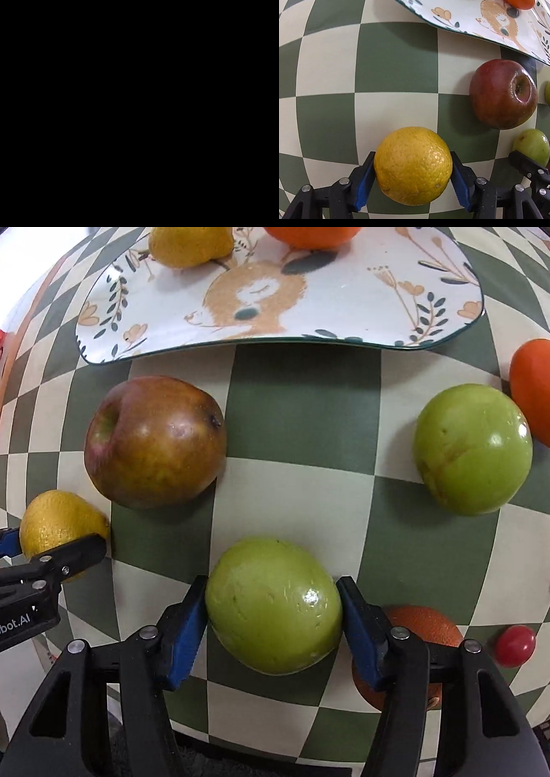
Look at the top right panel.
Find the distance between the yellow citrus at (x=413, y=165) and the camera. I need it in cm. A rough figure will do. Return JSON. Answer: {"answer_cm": 8}
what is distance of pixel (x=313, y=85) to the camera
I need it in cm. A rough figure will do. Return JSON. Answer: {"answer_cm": 11}
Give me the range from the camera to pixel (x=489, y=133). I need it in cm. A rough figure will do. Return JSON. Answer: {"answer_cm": 14}
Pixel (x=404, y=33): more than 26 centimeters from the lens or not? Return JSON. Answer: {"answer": false}
